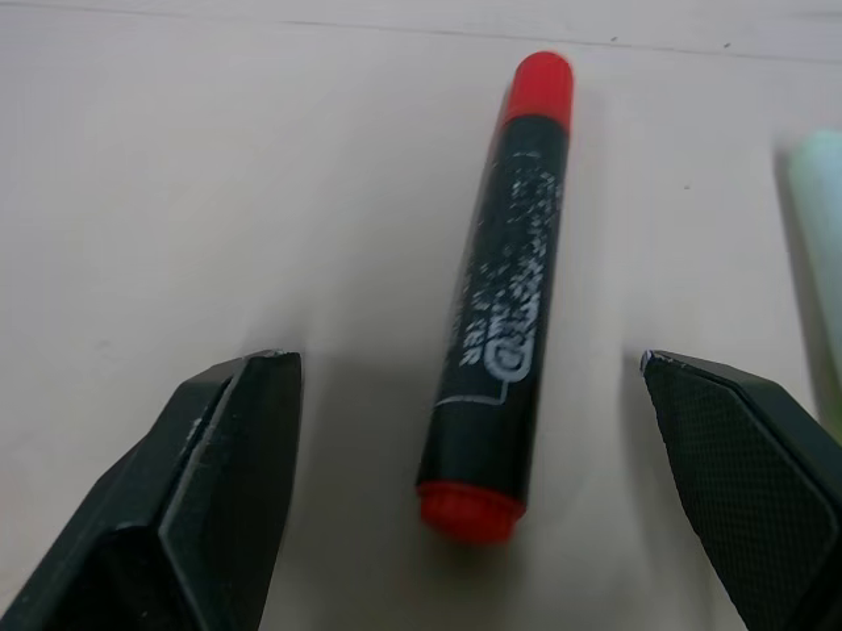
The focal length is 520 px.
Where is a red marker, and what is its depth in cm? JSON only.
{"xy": [500, 330], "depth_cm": 9.2}
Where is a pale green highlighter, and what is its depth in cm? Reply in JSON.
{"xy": [821, 238], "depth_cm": 12.4}
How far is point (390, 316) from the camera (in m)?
0.11
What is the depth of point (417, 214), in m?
0.13
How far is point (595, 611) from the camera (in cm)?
8.3
